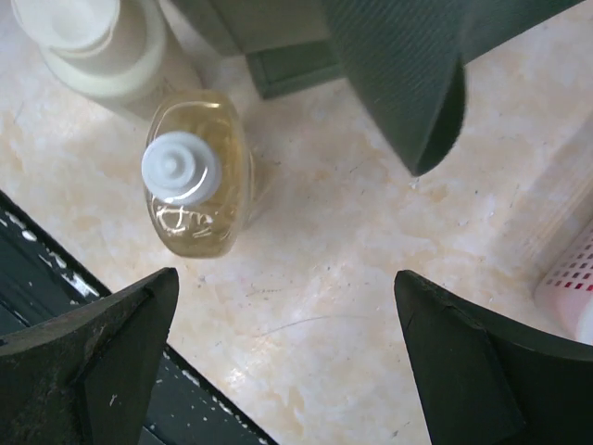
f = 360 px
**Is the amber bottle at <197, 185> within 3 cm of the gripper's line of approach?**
no

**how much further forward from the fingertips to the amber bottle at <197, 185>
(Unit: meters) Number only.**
0.023

